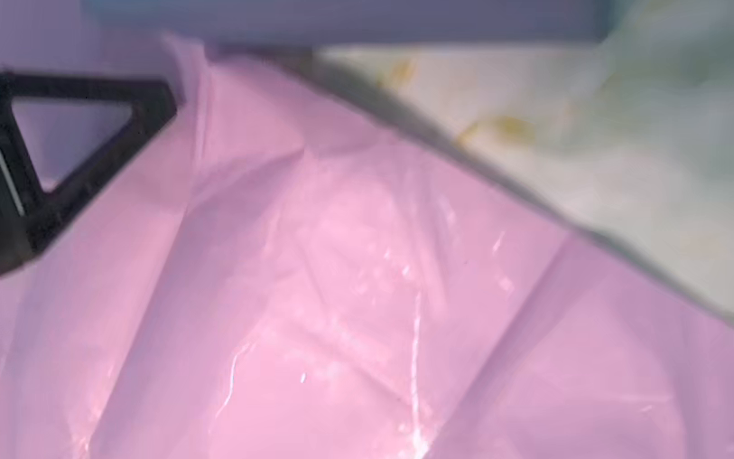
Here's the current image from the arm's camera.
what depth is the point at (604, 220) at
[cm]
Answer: 18.5 centimeters
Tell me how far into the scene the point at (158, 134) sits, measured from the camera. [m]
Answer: 0.244 meters
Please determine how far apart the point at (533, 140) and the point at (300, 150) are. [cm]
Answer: 7.6 centimeters
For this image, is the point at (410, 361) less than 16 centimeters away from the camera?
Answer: no
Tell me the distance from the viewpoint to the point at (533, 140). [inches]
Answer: 7.5 inches
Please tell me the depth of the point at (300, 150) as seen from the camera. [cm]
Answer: 21.8 centimeters
